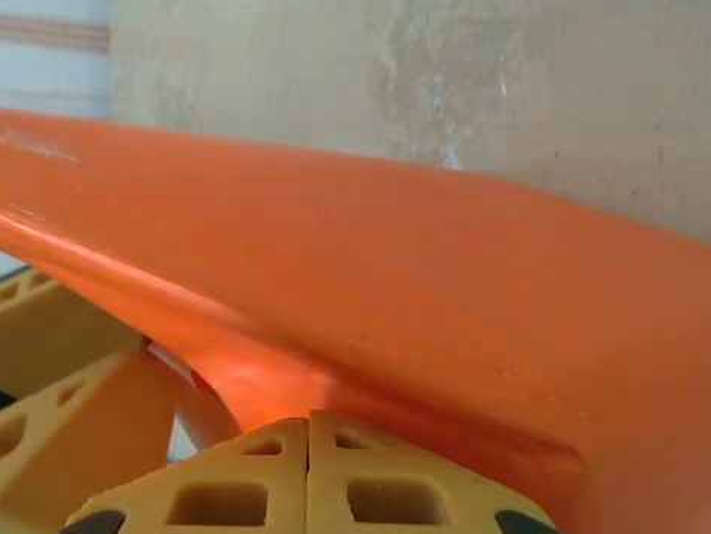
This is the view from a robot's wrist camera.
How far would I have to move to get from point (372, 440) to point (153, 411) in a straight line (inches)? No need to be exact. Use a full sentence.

The vector from point (372, 440) to point (153, 411) has a length of 2 in.

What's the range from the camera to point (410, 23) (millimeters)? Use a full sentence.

Point (410, 23) has a depth from the camera of 291 mm.

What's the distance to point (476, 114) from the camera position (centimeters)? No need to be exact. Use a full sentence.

The distance between the lens and point (476, 114) is 27 cm.

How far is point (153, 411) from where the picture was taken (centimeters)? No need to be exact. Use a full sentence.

In this image, the depth of point (153, 411) is roughly 12 cm.

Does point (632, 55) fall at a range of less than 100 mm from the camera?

no

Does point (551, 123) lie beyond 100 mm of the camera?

yes

